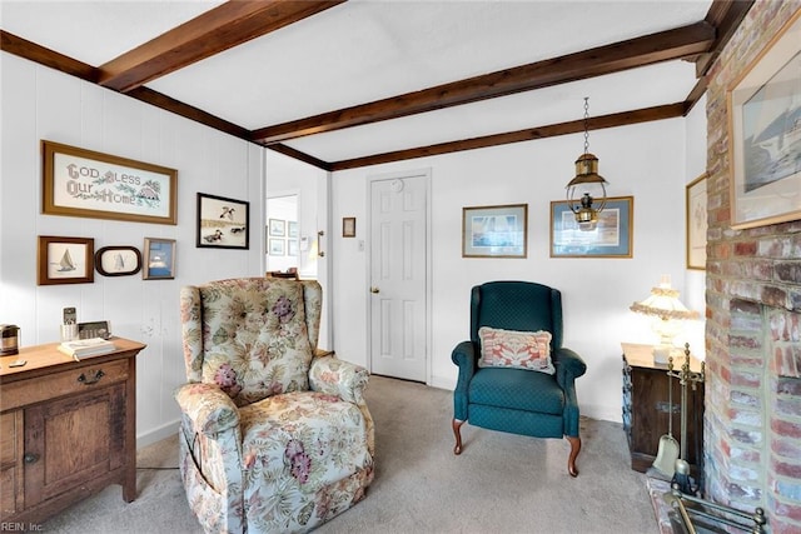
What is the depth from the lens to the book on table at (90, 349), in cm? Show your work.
Edges: (60, 351), (114, 343)
Actual size across the line of sight ≈ 25.6 cm
Size in pixels = √((114 - 60)² + (351 - 343)²) = 55 px
Focal length ≈ 340 px
Depth = focal length × actual size / size in pixels = 340 × 25.6 / 55 = 158.3 cm
